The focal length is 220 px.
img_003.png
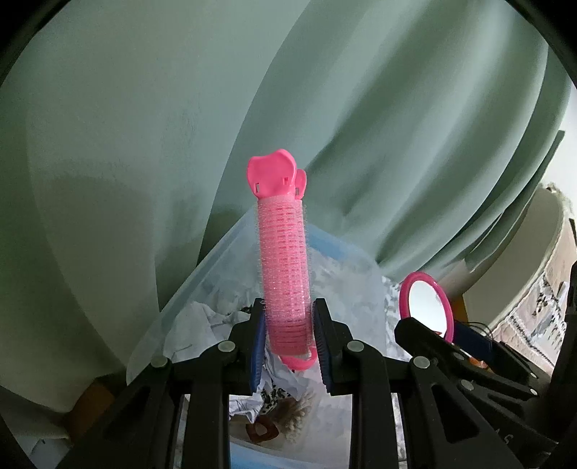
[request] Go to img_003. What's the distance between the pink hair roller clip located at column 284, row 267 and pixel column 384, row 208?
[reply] 403 millimeters
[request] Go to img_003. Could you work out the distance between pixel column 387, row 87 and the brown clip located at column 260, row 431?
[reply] 547 millimeters
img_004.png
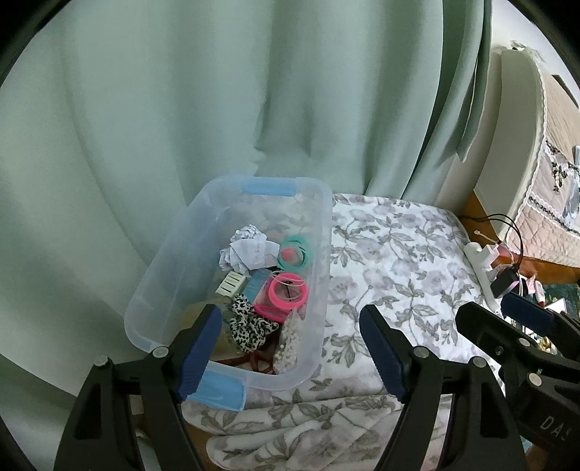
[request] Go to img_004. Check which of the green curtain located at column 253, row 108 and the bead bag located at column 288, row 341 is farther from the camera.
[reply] the green curtain
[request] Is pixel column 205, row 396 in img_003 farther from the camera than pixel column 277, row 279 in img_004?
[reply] no
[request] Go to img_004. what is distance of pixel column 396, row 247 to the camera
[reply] 447 millimeters
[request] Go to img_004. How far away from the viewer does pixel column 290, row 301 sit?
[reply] 341 millimeters
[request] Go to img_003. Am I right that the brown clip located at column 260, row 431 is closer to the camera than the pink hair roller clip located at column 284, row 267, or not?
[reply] no
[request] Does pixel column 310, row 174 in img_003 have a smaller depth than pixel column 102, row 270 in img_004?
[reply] no
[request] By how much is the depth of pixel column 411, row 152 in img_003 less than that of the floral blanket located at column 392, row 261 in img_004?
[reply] 76 millimeters
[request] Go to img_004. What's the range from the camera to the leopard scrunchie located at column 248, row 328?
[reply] 277 millimeters
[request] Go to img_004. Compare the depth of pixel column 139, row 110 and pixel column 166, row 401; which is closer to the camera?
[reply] pixel column 166, row 401
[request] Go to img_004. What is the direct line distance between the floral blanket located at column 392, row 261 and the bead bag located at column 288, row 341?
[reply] 281 millimeters
